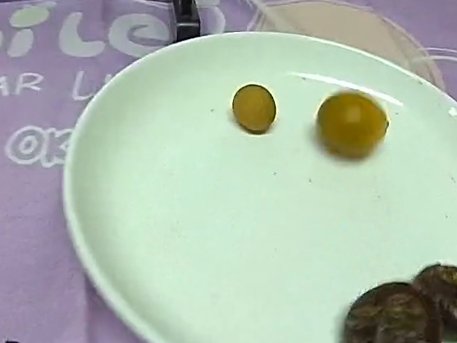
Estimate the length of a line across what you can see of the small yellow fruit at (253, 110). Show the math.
Physical span ≈ 2.9 cm
Edge pixels: (253, 84), (253, 134)
Apparent span = 134 - 84 = 50 px
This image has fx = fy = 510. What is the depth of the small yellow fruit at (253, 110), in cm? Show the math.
Depth = focal length × physical span / apparent span = 510 × 2.9 / 50 = 29.6 cm
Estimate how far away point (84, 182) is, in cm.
22.8
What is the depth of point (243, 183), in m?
0.27
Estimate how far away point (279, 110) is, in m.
0.31
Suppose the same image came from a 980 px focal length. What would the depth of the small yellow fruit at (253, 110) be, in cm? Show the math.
Depth = focal length × physical span / apparent span = 980 × 2.9 / 50 = 56.8 cm
